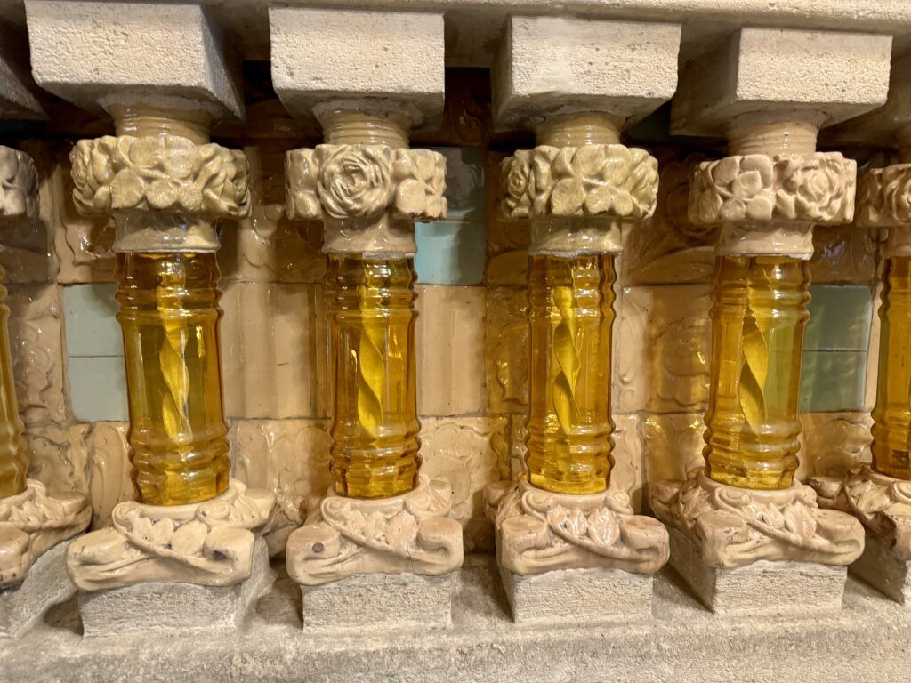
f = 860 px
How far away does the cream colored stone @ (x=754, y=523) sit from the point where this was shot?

91.9 centimetres

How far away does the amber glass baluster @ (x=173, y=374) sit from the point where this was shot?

90.7 centimetres

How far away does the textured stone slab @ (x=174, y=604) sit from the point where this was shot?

88.5 centimetres

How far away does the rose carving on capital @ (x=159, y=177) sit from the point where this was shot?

83.1 centimetres

